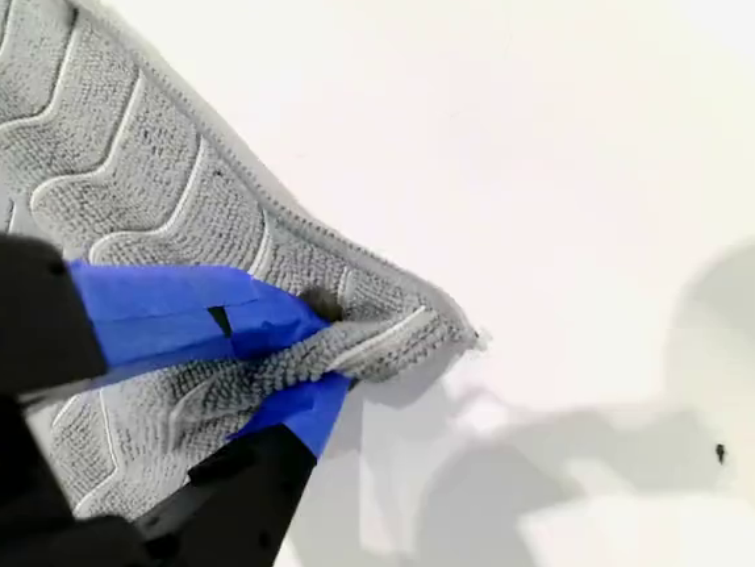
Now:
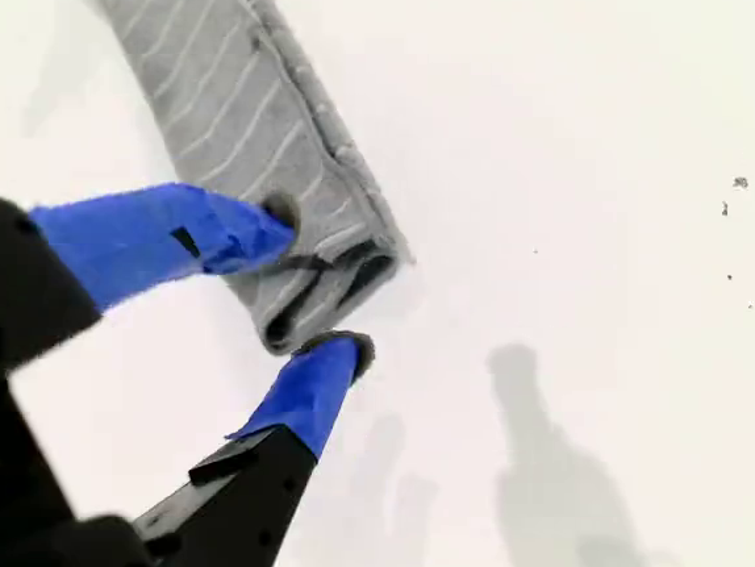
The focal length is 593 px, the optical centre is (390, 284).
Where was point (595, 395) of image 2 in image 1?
out of view
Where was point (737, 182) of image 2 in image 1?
out of view
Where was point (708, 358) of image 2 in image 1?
out of view
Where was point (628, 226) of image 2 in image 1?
out of view
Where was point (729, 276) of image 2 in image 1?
out of view
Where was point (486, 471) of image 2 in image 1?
out of view
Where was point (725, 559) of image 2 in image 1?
out of view
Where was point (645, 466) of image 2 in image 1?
out of view
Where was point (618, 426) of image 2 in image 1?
out of view
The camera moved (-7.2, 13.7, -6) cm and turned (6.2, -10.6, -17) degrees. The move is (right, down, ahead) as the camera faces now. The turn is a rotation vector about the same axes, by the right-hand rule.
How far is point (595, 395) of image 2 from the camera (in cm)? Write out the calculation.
Match in image 1: out of view, so can't triangulate
Depth by eye ≈ 20.5 cm
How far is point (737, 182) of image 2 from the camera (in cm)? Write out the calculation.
Match in image 1: out of view, so can't triangulate
Depth by eye ≈ 18.0 cm
